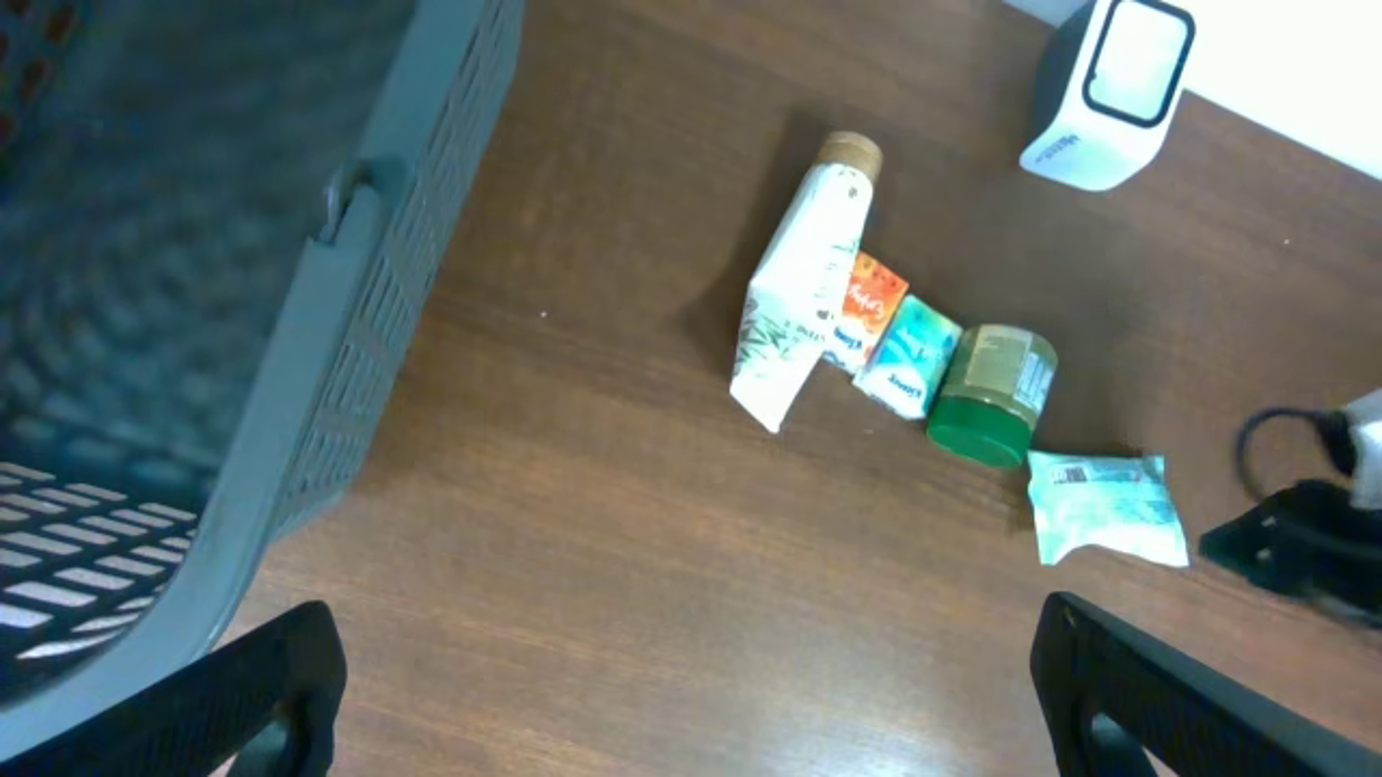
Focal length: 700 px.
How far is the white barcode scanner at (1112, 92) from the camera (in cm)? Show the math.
Real span ≈ 10.4 cm
Endpoints: (1037, 76), (1176, 106)
Span in pixels = √((1176 - 1037)² + (106 - 76)²) = 142 px
Depth = focal length · real span / span in pixels = 700 · 10.4 / 142 = 51.3 cm
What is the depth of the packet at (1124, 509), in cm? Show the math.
Real span ≈ 10.2 cm
Endpoints: (1034, 508), (1174, 510)
Span in pixels = √((1174 - 1034)² + (510 - 508)²) = 140 px
Depth = focal length · real span / span in pixels = 700 · 10.2 / 140 = 51.0 cm
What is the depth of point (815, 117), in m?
0.533
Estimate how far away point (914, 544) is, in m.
0.506
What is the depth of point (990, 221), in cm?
55.4
